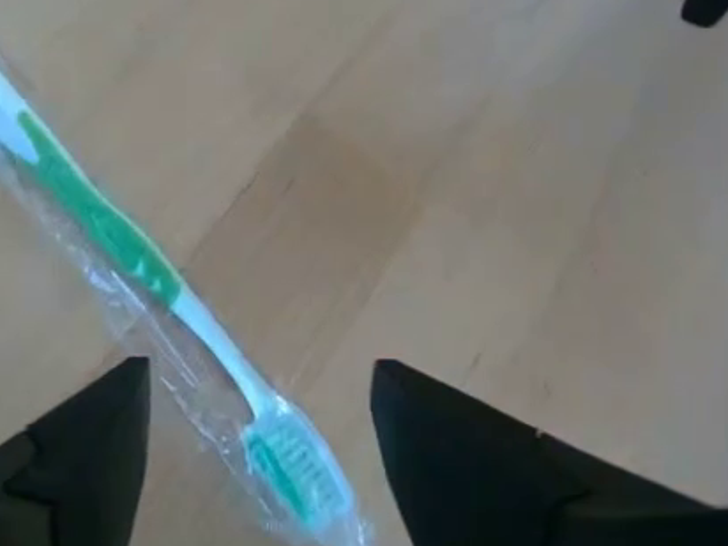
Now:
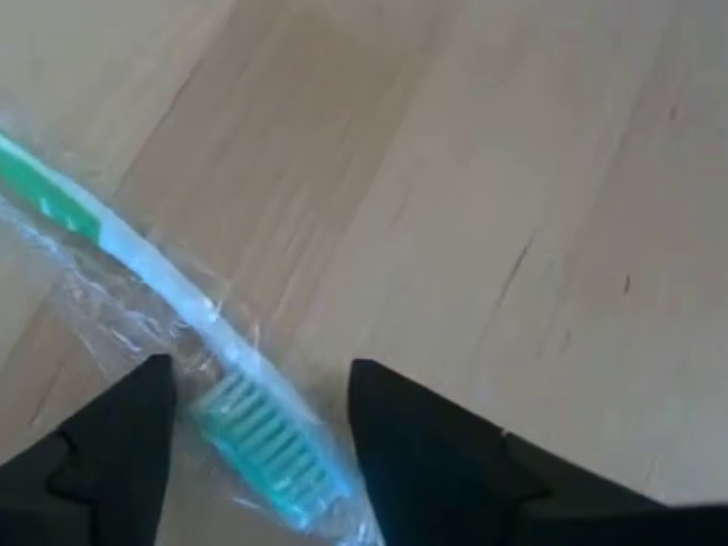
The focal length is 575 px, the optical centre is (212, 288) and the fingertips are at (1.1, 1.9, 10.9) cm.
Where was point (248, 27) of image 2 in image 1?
[298, 150]
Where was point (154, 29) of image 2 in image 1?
[226, 141]
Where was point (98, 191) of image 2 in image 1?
[173, 262]
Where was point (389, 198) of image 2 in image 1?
[386, 302]
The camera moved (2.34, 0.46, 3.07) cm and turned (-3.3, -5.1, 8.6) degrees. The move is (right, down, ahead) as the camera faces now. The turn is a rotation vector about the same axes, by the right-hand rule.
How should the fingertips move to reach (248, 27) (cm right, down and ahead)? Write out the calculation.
Match in image 1: (298, 150)
Lens distortion: small
With the camera's turn undone = (298, 150) rotated by (3.3, 5.1, -8.6) degrees = (328, 96)
Parallax in x = 328 − 248 = 80 px
Pixels from centre = 328 − 212 = 116 px
Depth = (focal length × move right − pixels from centre × move ahead) ÷ parallax = (575 × 2.34 − 116 × 3.07) ÷ 80 = (1345.5 − 356.12) ÷ 80 = 989.38 ÷ 80 = 12.4 cm
Right of the camera = (x − centre x) × depth ÷ focal length = (248 − 212) × 12.4 ÷ 575 = 0.8 cm
Down from the camera = (y − centre y) × depth ÷ focal length = (27 − 288) × 12.4 ÷ 575 = -5.6 cm
Offset = (right, down, depth) − fingertips = (0.8, -5.6, 12.4) − (1.1, 1.9, 10.9) = (-0.3, -7.5, 1.5) cm
Between the fingers? no
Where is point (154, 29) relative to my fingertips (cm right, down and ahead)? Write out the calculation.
Match in image 1: (226, 141)
Lens distortion: small
With the camera's turn undone = (226, 141) rotated by (3.3, 5.1, -8.6) degrees = (253, 100)
Parallax in x = 253 − 154 = 99 px
Pixels from centre = 253 − 212 = 41 px
Depth = (focal length × move right − pixels from centre × move ahead) ÷ parallax = (575 × 2.34 − 41 × 3.07) ÷ 99 = (1345.5 − 125.87) ÷ 99 = 1219.63 ÷ 99 = 12.3 cm
Right of the camera = (x − centre x) × depth ÷ focal length = (154 − 212) × 12.3 ÷ 575 = -1.2 cm
Down from the camera = (y − centre y) × depth ÷ focal length = (29 − 288) × 12.3 ÷ 575 = -5.5 cm
Offset = (right, down, depth) − fingertips = (-1.2, -5.5, 12.3) − (1.1, 1.9, 10.9) = (-2.3, -7.4, 1.4) cm
Between the fingers? no
